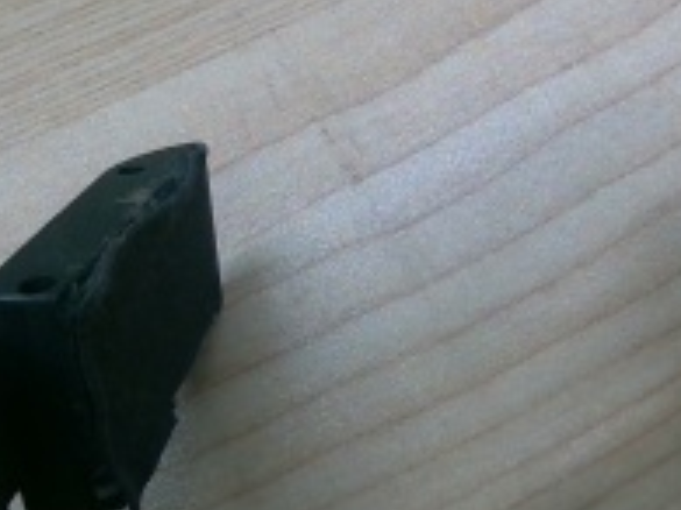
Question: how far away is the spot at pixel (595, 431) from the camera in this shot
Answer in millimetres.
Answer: 94

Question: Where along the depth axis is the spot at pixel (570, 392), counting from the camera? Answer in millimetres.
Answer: 96

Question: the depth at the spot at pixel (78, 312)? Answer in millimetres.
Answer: 67

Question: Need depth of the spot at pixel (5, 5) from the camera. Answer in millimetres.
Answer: 129

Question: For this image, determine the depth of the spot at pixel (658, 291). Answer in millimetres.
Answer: 99

